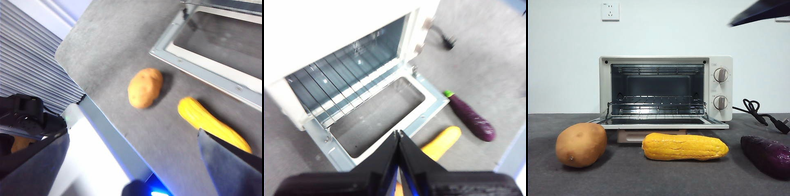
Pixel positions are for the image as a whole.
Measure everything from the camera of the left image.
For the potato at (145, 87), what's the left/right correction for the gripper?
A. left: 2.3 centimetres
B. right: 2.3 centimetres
B
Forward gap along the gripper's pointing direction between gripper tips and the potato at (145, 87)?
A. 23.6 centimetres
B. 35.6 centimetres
A
